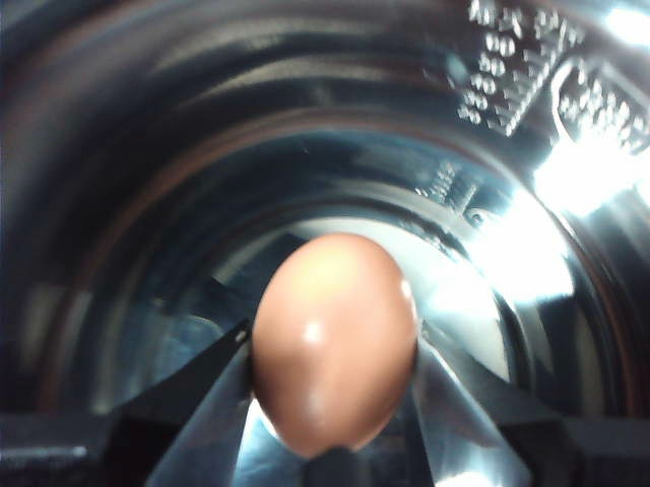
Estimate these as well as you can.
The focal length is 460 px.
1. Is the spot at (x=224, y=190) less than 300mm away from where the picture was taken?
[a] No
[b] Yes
[b]
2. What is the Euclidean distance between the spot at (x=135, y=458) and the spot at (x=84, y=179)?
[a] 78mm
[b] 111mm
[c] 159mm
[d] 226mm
[b]
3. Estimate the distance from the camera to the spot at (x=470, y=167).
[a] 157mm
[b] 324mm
[a]
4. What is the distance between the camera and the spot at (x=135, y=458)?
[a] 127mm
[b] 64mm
[b]
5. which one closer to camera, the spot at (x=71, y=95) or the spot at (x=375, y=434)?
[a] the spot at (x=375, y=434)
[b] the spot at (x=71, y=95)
[a]
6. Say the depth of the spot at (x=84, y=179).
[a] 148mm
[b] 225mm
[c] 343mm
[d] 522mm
[a]
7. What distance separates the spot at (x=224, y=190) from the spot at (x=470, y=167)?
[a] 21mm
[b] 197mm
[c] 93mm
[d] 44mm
[c]
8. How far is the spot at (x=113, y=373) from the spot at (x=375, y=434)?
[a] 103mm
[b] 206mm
[a]
